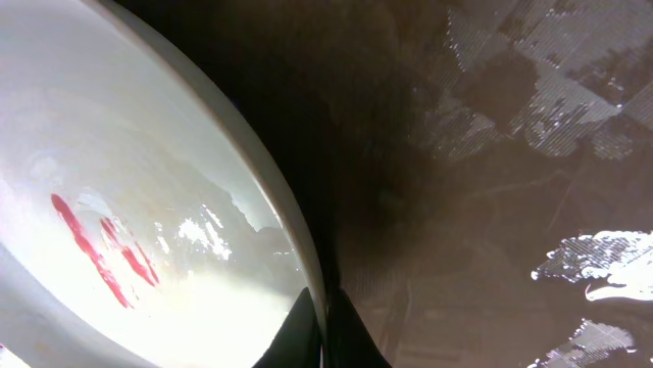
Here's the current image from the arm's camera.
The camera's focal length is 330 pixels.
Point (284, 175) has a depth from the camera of 9 centimetres.
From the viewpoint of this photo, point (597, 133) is 6 centimetres away.
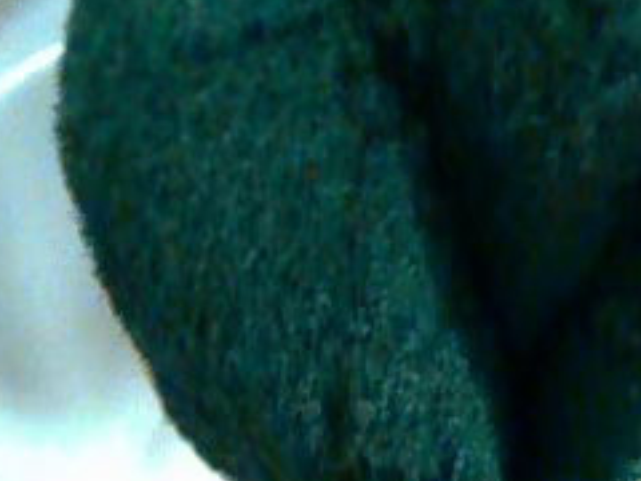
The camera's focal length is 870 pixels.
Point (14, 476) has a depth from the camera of 13 centimetres.
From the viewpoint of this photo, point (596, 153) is 7 centimetres away.
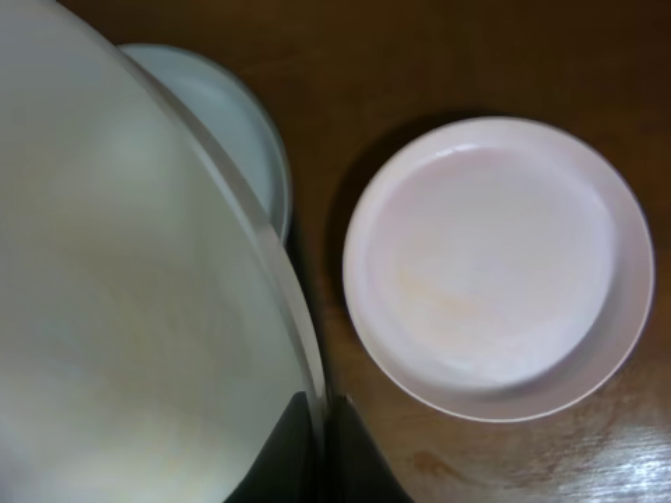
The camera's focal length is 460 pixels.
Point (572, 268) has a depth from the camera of 29 centimetres.
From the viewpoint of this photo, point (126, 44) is 32 centimetres away.
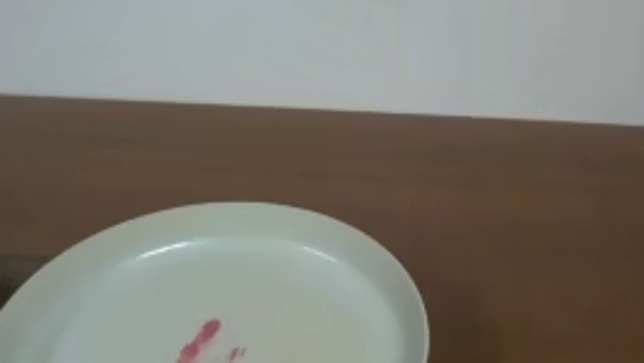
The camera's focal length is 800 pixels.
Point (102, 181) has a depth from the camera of 55 centimetres.
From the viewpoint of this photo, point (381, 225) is 49 centimetres away.
